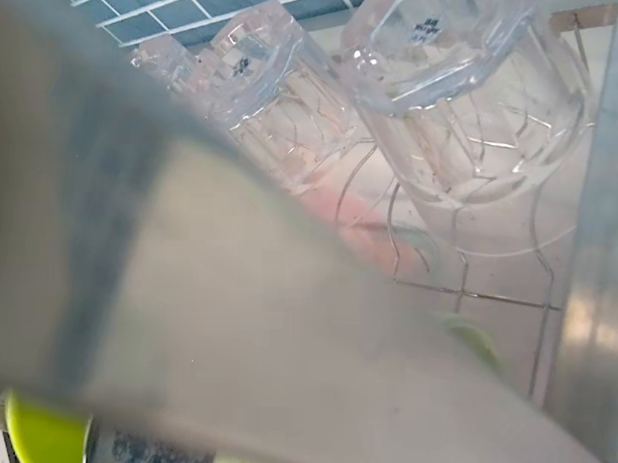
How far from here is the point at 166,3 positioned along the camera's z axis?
588mm

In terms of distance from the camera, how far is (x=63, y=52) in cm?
3.6

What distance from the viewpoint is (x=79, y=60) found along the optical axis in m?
0.036

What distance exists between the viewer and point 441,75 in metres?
0.160

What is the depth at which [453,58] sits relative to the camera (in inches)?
6.26

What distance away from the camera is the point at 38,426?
0.217m
